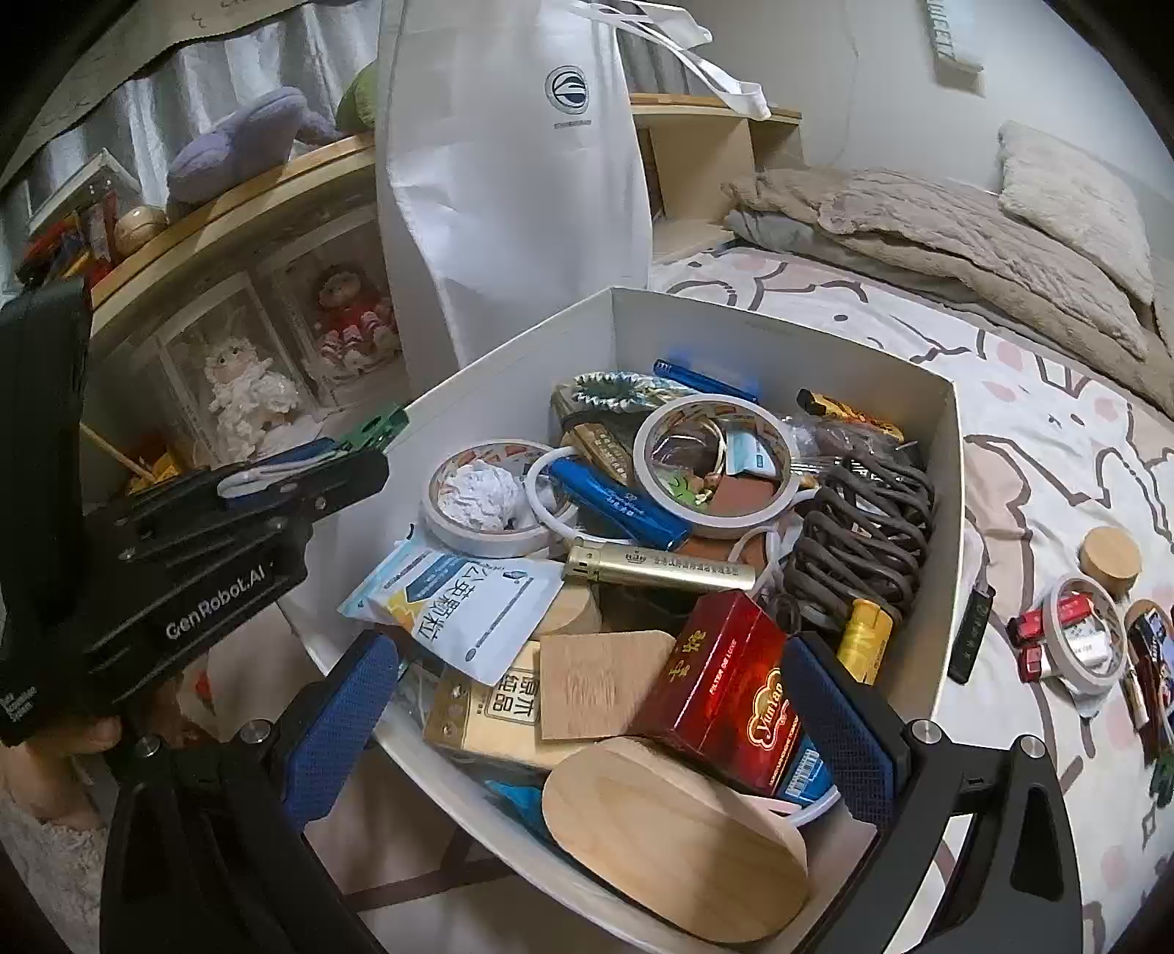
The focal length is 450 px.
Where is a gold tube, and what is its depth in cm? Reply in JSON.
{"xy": [588, 561], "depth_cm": 19.2}
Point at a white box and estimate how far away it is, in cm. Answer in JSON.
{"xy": [499, 395], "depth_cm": 27.7}
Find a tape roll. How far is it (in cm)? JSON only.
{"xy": [679, 412], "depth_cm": 25.7}
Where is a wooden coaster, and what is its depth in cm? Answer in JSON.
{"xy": [596, 680], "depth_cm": 16.0}
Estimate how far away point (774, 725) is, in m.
0.136
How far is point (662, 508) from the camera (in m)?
0.221
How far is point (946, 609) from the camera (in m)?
0.117
